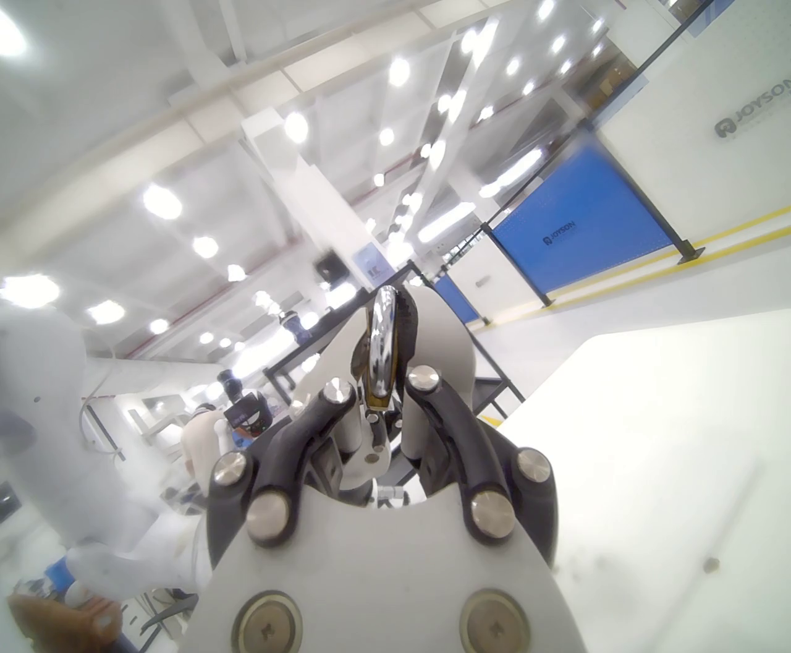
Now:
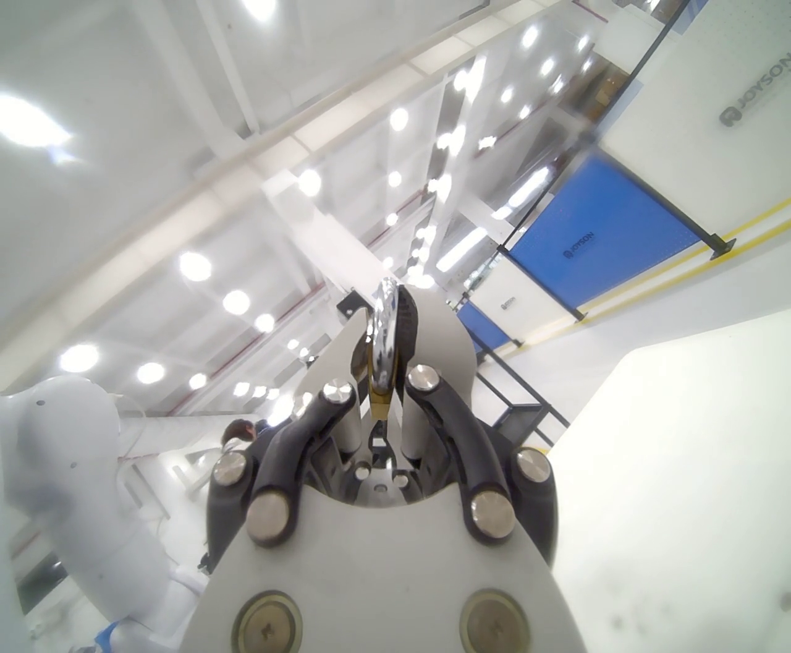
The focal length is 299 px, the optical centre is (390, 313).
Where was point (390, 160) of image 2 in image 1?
[385, 115]
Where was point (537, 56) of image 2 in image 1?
[550, 31]
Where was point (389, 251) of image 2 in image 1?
[372, 214]
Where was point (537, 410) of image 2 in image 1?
[497, 384]
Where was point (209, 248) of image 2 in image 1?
[180, 184]
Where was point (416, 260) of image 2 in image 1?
[399, 226]
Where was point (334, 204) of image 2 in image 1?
[319, 154]
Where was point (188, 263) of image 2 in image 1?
[156, 199]
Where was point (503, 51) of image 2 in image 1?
[517, 18]
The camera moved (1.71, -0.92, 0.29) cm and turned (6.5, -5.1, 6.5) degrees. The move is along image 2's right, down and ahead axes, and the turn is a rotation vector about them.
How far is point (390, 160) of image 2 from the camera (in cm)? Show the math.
Match in image 1: (385, 115)
Lens distortion: small
With the camera's turn undone = (385, 115) rotated by (-6.5, 5.1, -6.5) degrees = (392, 161)
Disparity in x = 392 − 390 = 2 px, too small to triangulate
Depth ≈ 456.0 cm
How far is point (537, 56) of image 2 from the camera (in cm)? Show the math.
Match in image 1: (550, 31)
Lens distortion: too large to triangulate
Depth ≈ 445.4 cm
